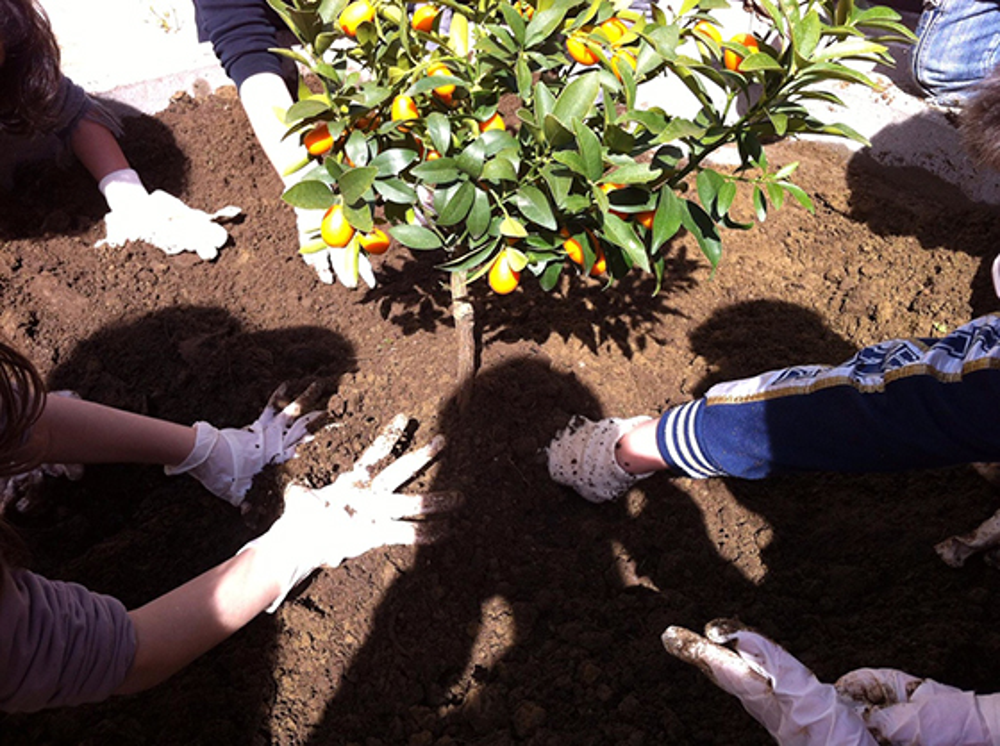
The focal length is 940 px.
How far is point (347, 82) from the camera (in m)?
0.750
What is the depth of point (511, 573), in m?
0.912
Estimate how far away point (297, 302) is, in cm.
112.7
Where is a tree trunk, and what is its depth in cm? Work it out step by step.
Pixel: (465, 339)
Edges: (461, 272), (465, 413)
Span in the image = sqrt((465 - 461)**2 + (413 - 272)**2) = 141 px
Actual span ~ 14.5 cm
Distance from the camera = focal length * actual span / span in the image = 940 * 14.5 / 141 = 96.7 cm
